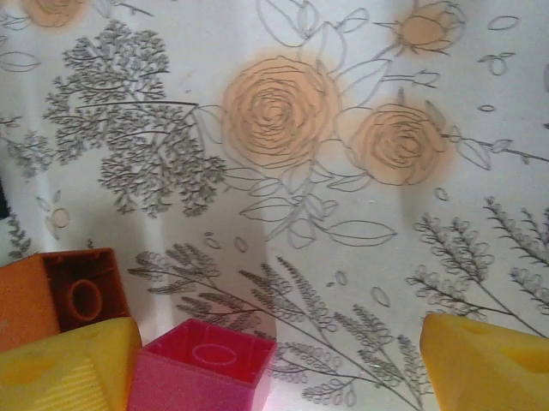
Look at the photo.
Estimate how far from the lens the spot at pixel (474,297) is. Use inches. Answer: About 3.9 in.
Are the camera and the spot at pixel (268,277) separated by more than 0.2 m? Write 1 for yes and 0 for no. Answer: 0
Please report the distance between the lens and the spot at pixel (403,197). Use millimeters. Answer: About 105 mm.
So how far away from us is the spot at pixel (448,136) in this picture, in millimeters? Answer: About 104 mm.
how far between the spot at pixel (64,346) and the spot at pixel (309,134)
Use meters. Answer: About 0.088 m.
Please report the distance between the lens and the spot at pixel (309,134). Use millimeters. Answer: About 111 mm.
